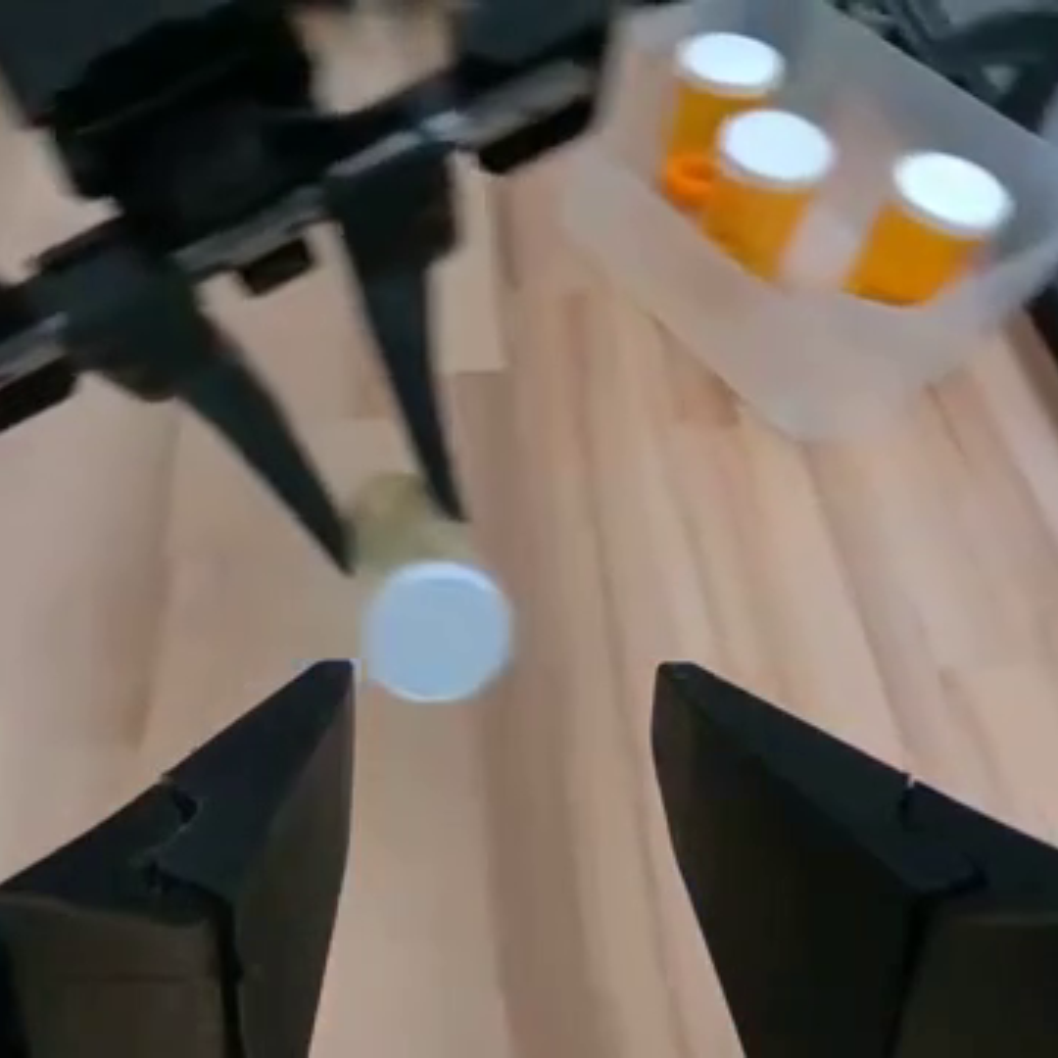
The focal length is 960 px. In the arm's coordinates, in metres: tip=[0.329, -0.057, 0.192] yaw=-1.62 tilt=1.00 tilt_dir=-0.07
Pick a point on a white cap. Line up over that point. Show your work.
White cap: pixel (436, 627)
Where the gripper would land: (436, 1016)
Error right in the picture ≈ -0.008 m
Error up in the picture ≈ 0.038 m
Picture right, in the arm's axes = (cos(yaw), sin(yaw)) = (cos(-1.62), sin(-1.62)) = (-0.049, -0.999)
Picture up, in the arm's axes = (-sin(yaw), cos(yaw)) = (0.999, -0.049)
Move = error right * picture right + error up * picture up = -0.008 * (-0.049, -0.999) + 0.038 * (0.999, -0.049) = (0.038, 0.006) m
Target = tip + move = (0.329, -0.057) + (0.038, 0.006) = (0.367, -0.051) m
Distance to move = sqrt(0.038^2 + 0.006^2) = 0.038 m
Lined up before the move (within 0.02 m)? 0.038 >= 0.02, so no
